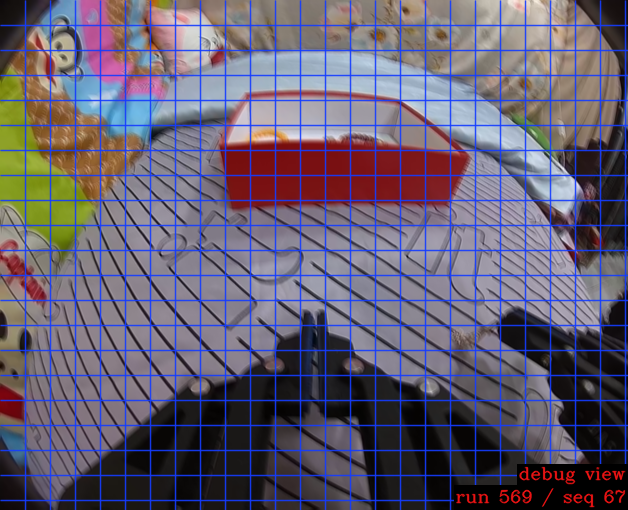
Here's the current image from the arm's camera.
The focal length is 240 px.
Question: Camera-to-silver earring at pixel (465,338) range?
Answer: Looks like 14.4 cm.

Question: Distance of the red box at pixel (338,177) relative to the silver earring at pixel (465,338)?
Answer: Close to 16.4 cm.

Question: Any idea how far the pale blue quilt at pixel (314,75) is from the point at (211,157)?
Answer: Looks like 43.7 cm.

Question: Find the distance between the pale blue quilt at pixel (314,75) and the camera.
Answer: Depth: 50.3 cm.

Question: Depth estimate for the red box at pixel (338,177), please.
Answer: 19.5 cm from the camera.

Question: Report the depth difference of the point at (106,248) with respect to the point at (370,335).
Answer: Around 2.3 cm deeper.

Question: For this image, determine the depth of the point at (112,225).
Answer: That's 18.8 cm.

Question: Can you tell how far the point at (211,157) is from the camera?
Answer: I'd say 27.0 cm.

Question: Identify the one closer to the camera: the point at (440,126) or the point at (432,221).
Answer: It looks like the point at (432,221) is nearer.

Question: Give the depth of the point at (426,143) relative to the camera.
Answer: 25.7 cm or so.

